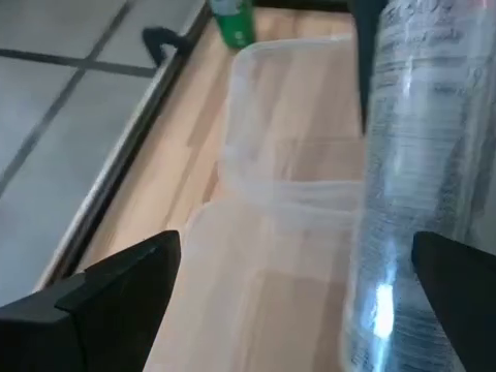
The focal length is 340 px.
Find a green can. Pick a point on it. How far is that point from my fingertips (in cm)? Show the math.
Where the fingertips would meet: at (301, 247), depth: about 11.0 cm
Green can: at (233, 24), depth: about 54.4 cm
Ahead = object depth - fingertip depth = 54.4 - 11.0 = 43.4 cm
Right of the fingertips: about -7.2 cm
Down from the fingertips: about -28.8 cm
Distance = sqrt(ahead^2 + right^2 + down^2) = sqrt(43.4^2 + (-7.2)^2 + (-28.8)^2) = 52.6 cm
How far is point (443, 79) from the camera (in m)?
0.101
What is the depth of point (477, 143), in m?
0.102
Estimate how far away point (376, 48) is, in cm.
12.5
